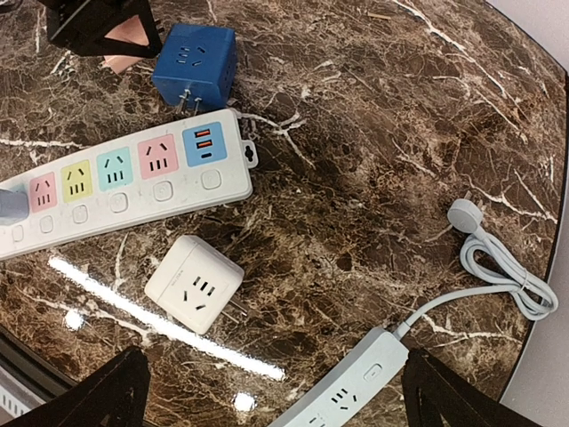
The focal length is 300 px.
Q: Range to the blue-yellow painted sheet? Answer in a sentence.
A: The camera can't see the blue-yellow painted sheet from here.
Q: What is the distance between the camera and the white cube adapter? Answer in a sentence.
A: The camera sees the white cube adapter at a depth of 211 mm.
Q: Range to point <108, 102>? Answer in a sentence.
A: Looking through the camera, point <108, 102> is about 273 mm away.
